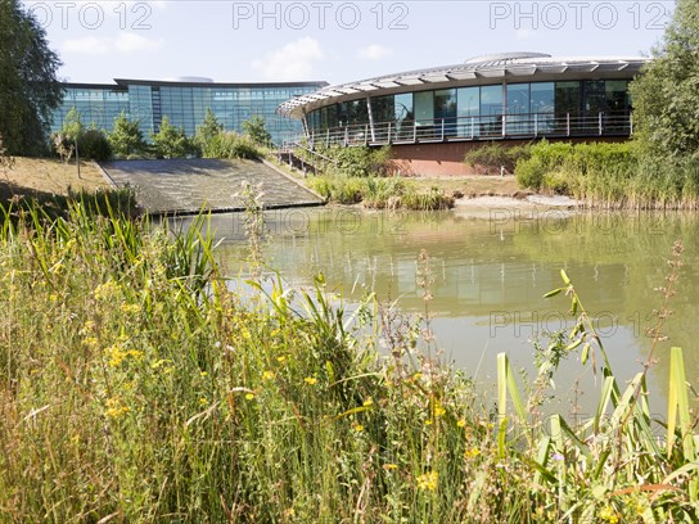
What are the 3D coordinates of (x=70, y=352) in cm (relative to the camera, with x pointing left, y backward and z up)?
(110, -270, -36)

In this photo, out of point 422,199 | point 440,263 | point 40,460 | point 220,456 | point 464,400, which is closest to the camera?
point 40,460

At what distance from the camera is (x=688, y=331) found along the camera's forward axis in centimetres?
612

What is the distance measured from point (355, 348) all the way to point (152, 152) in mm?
41409

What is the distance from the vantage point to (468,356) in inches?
214

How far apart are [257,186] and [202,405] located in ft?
3.67

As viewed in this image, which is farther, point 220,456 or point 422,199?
point 422,199

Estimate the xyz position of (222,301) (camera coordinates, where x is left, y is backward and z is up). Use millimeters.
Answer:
(540, -2920, -167)

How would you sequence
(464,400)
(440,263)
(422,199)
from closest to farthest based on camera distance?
1. (464,400)
2. (440,263)
3. (422,199)

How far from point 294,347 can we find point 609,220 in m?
15.9

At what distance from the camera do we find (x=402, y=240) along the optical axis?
14.0m

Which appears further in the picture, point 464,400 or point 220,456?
point 464,400

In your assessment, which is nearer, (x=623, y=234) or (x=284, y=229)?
(x=623, y=234)

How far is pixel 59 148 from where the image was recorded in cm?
403

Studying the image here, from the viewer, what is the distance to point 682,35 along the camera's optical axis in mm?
19360

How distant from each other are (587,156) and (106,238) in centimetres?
2044

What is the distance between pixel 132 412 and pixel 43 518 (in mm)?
394

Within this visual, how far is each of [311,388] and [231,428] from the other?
0.36 m

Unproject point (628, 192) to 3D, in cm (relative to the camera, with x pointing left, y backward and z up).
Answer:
(-797, -1933, 200)

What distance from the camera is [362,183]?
24.3 meters

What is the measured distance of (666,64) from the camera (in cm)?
1988

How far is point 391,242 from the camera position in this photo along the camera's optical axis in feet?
45.4

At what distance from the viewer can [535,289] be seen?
8470 millimetres
